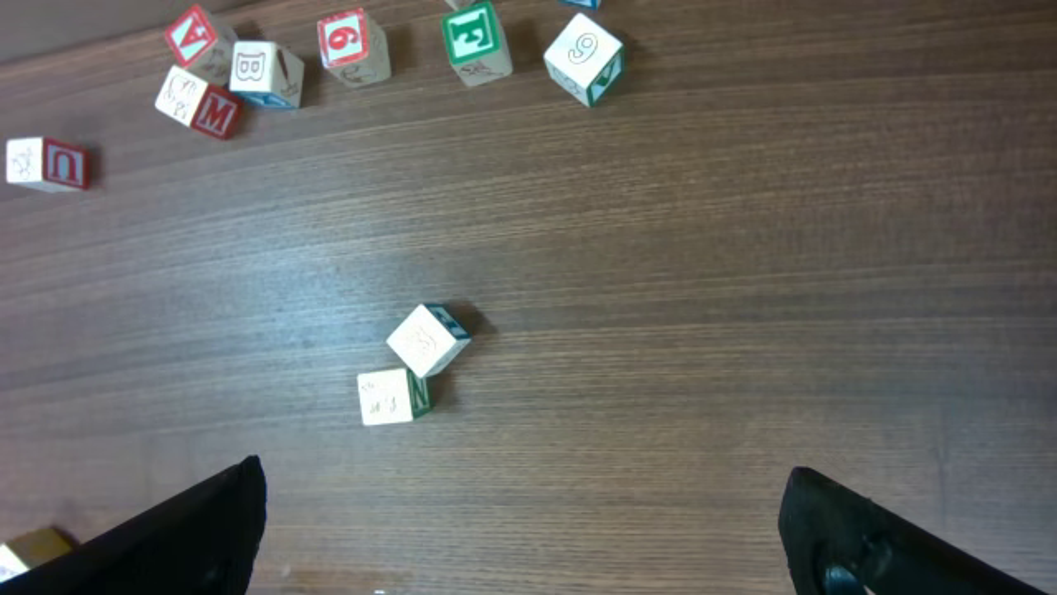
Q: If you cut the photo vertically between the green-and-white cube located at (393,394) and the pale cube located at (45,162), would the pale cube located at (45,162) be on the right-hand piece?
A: no
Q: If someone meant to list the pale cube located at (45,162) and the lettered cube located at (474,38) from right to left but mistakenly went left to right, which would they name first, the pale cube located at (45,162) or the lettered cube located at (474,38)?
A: the pale cube
